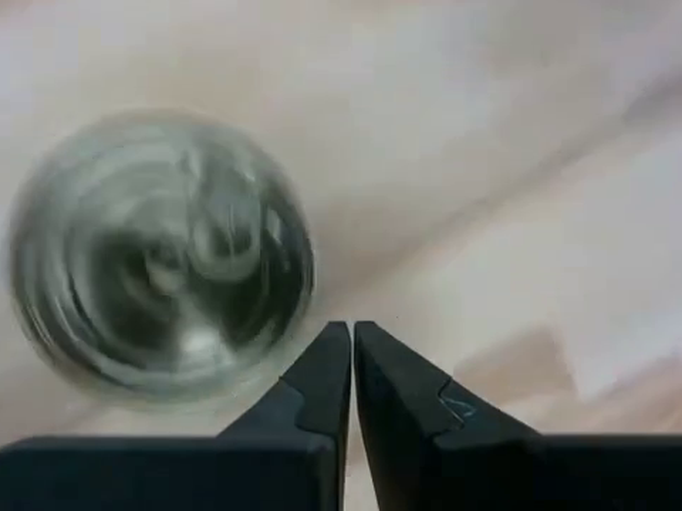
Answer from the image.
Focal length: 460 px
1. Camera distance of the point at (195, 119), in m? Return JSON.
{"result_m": 0.17}
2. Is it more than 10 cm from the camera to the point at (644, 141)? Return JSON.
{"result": true}
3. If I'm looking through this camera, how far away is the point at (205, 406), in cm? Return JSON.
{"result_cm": 18}
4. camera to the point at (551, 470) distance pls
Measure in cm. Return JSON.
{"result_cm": 4}
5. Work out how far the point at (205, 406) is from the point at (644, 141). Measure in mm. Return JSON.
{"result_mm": 208}
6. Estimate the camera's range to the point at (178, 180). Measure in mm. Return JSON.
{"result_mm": 130}
